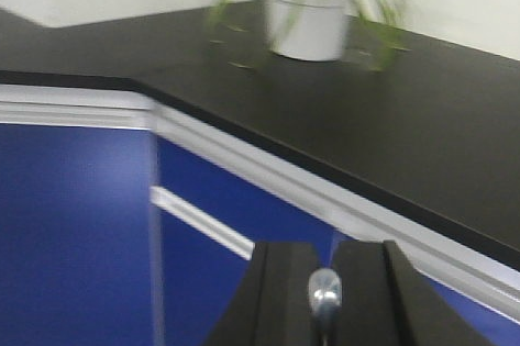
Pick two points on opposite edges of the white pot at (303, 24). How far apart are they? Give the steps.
Physical span ≈ 15.8 cm
Edges: (266, 20), (347, 30)
Span in the image = √((347 − 266)² + (30 − 20)²) = 82 px
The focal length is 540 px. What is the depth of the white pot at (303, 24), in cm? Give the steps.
Distance from the camera = focal length × physical span / span in the image = 540 × 15.8 / 82 = 104.0 cm
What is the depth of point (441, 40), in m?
1.28
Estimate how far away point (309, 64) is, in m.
1.02
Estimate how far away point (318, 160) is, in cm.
69.9
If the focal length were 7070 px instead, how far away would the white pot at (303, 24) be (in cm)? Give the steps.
Distance from the camera = focal length × physical span / span in the image = 7070 × 15.8 / 82 = 1362.3 cm
